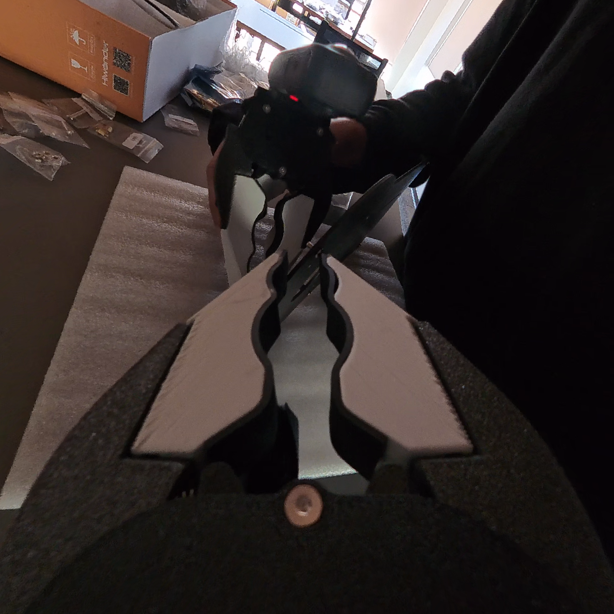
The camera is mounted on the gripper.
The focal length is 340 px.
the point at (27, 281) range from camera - 22.0cm
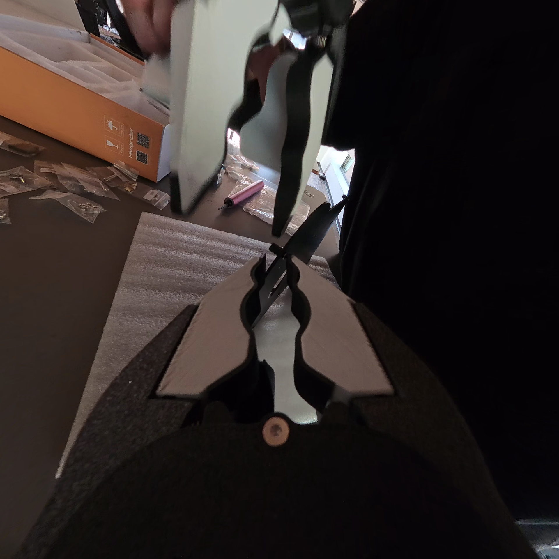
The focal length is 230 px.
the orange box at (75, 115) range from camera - 31.9cm
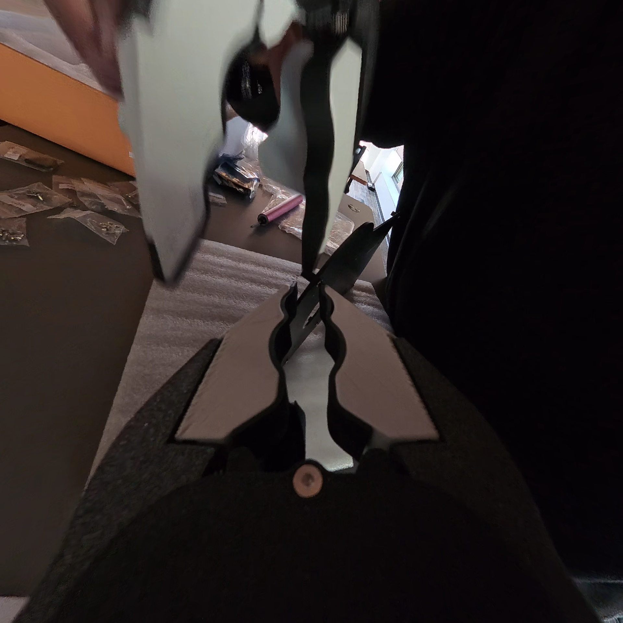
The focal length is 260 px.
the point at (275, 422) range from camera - 7.1cm
